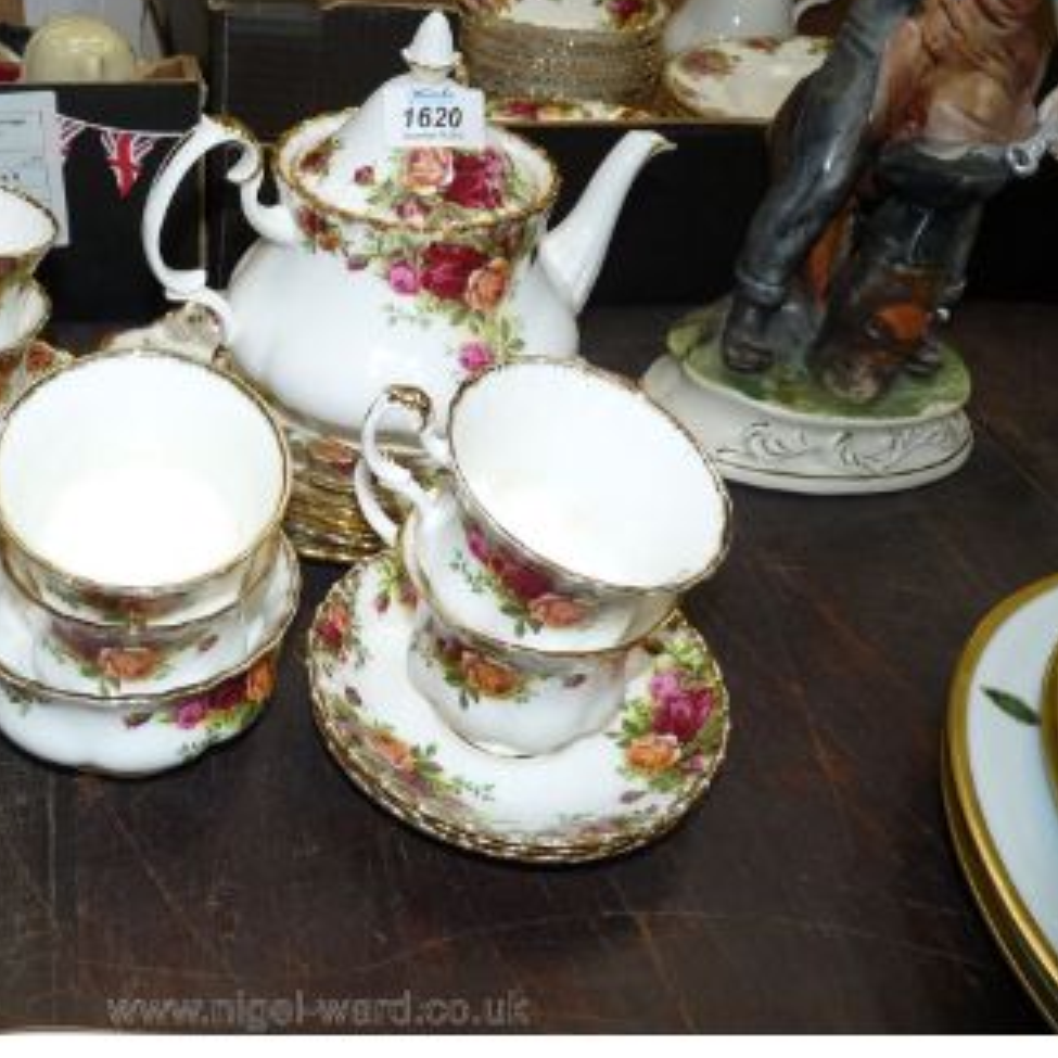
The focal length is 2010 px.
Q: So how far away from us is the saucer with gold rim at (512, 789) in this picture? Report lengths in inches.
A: Looks like 28.5 in.
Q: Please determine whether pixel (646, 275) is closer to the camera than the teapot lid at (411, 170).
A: nope
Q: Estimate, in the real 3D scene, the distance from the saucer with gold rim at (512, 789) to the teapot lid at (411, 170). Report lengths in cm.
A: 23.8 cm or so.
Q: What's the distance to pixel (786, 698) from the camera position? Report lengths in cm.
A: It's 80.1 cm away.
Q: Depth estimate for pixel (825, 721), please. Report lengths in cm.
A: Roughly 79.2 cm from the viewpoint.
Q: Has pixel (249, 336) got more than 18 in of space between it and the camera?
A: yep
